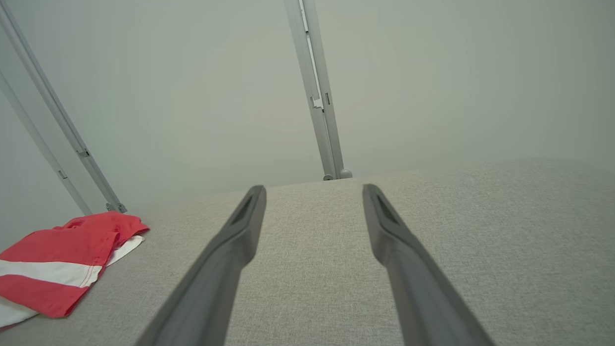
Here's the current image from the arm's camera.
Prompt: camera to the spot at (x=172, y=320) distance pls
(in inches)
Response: Looks like 2.2in.

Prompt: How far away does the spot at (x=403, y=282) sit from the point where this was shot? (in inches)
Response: Looks like 2.7in.

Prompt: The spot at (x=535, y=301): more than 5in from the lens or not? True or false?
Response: true

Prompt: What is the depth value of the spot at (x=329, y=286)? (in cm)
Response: Estimated at 27.1cm.

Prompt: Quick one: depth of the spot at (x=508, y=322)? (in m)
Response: It's about 0.201m away.

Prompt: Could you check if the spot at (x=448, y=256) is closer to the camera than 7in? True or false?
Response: false

